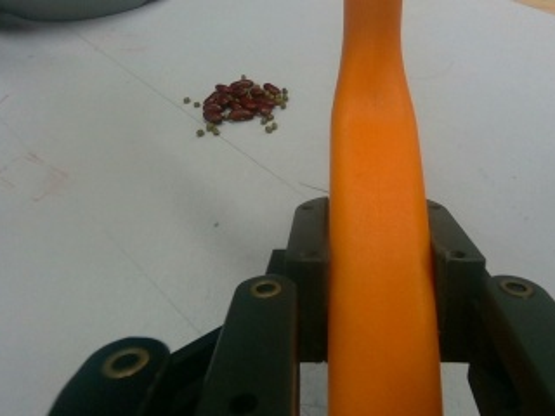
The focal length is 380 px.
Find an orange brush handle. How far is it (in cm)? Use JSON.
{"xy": [384, 351], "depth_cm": 7.4}
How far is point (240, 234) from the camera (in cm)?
21.1
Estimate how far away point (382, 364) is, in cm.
7.3
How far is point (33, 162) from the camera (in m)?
0.244
